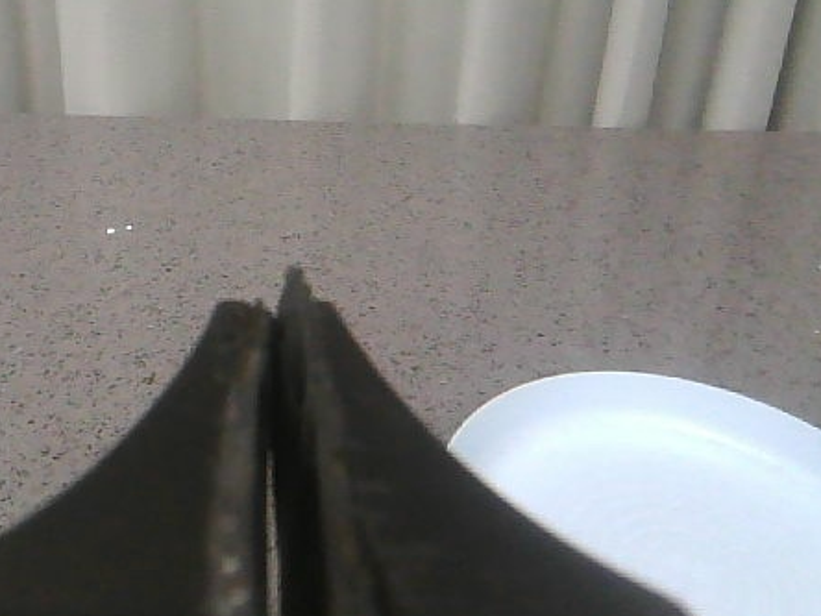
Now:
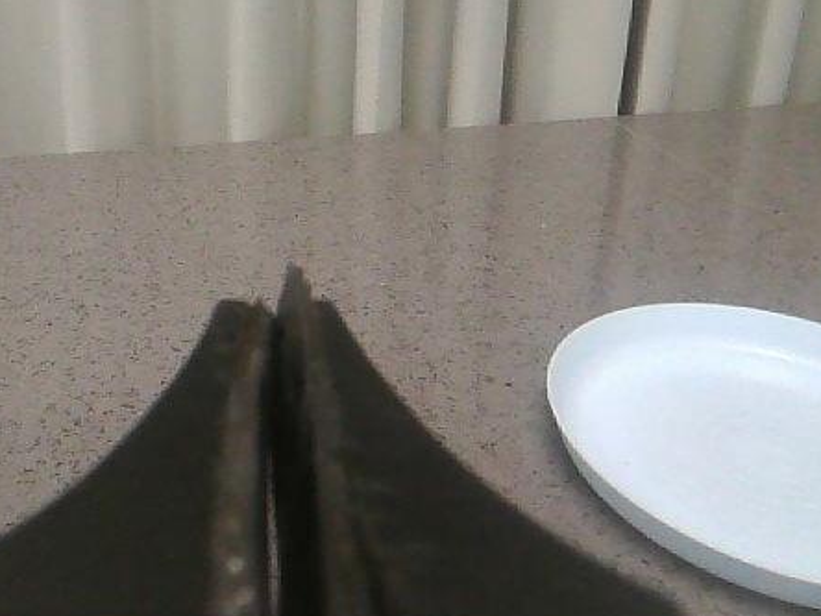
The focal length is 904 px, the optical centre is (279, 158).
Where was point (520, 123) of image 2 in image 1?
[791, 131]
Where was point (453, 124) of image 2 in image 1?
[709, 127]
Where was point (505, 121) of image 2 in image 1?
[774, 128]
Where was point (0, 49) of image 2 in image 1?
[236, 12]
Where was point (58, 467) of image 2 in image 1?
hidden
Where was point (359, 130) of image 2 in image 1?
[601, 124]
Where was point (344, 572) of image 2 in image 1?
on the gripper
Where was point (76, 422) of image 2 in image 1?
hidden
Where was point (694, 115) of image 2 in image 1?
out of view
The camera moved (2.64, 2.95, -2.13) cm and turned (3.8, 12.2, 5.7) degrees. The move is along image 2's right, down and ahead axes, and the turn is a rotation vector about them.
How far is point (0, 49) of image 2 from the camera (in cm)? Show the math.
Match in image 1: (236, 12)
Lens distortion: small
Without the rotation = (236, 12) rotated by (-3.8, -12.2, -5.7) degrees = (28, 84)
Parallax in y = 84 - 49 = 35 px
Pixels from centre = 84 - 158 = -74 px
Depth = (focal length * move down - pixels from centre * move ahead) / parallax = (904 * 2.95 - (-74) * (-2.13)) / 35 = (2666.8 - 157.62) / 35 = 2509.18 / 35 = 71.7 cm
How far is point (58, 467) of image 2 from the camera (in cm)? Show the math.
Match in image 1: hidden, so can't triangulate
Depth ~ 37.8 cm
